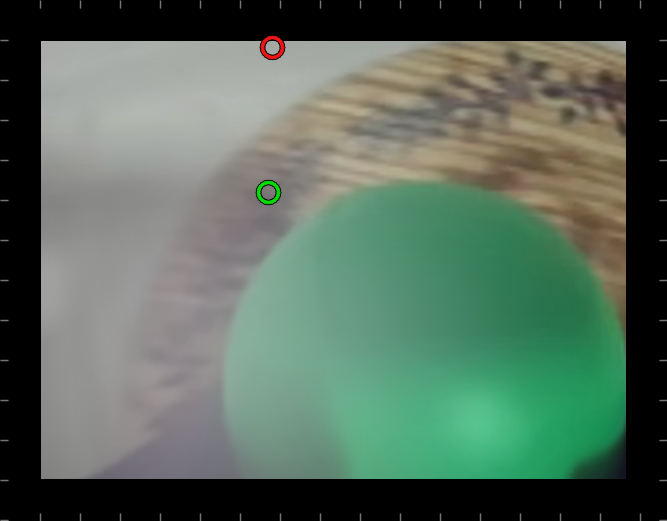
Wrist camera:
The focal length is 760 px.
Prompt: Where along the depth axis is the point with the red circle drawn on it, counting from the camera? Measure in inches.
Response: Approximately 10.7 in.

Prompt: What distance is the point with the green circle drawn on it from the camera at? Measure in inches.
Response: Around 10.3 in.

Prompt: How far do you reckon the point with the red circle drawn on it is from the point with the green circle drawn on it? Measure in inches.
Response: 2.2 in or so.

